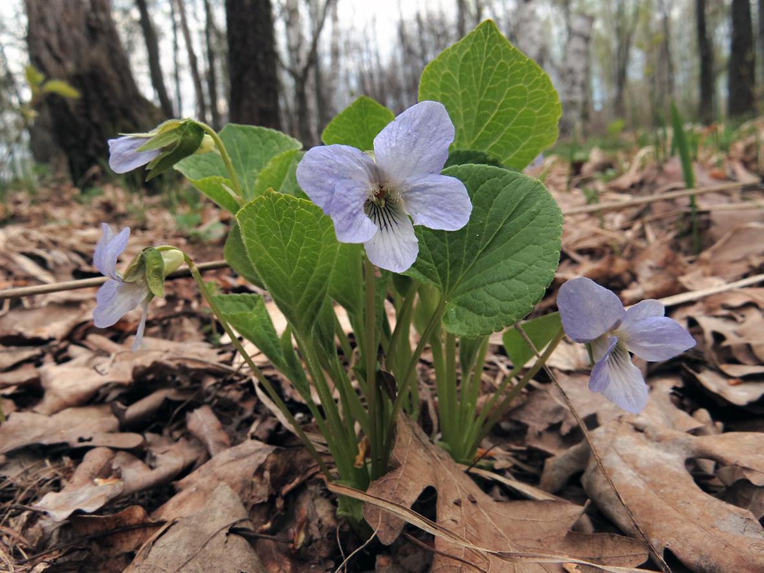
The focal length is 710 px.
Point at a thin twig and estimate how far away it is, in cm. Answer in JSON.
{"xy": [654, 198], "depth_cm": 22.3}
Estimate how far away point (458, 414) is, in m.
0.130
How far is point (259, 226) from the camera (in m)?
0.098
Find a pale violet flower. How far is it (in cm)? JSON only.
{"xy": [391, 185], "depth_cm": 9.7}
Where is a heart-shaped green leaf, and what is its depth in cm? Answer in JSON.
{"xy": [493, 251], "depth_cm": 10.5}
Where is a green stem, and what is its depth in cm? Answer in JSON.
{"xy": [255, 367], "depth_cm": 11.5}
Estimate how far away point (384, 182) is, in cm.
9.7
